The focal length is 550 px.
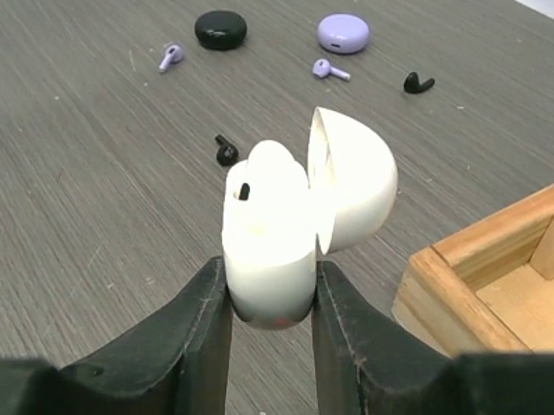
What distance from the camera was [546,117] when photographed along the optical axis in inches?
17.68

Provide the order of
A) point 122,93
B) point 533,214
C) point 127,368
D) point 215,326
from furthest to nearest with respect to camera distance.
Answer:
point 122,93, point 533,214, point 215,326, point 127,368

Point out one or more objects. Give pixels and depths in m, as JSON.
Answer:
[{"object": "white charging case", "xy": [275, 233], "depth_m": 0.115}]

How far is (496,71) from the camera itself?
1.630ft

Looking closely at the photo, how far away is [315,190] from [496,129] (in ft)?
1.175

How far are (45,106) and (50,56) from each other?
0.077 m

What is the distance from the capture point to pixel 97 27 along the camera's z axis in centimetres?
52.8

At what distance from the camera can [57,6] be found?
55.5 centimetres

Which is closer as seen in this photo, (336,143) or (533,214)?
(336,143)

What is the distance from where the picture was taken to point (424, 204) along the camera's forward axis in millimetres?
374

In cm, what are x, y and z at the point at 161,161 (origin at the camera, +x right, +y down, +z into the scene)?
(-8.4, -3.3, 39.7)

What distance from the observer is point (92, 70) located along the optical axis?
0.476 metres

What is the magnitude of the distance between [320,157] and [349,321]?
44 mm

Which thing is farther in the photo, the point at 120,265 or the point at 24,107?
the point at 24,107

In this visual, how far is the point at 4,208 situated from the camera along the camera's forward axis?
0.360 m

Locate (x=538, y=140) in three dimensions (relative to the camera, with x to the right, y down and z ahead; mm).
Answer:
(207, -53, 428)

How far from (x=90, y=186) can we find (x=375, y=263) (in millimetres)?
199

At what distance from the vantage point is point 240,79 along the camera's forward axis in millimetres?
473
